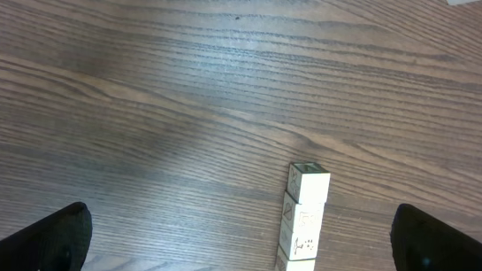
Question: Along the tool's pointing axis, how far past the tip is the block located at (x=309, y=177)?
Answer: About 5.7 in

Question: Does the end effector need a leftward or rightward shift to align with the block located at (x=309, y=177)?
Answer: Right

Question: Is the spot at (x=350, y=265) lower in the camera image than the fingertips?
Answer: Yes

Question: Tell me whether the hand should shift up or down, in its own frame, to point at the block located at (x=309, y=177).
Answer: Down

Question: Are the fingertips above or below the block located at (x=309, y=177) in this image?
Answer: Below

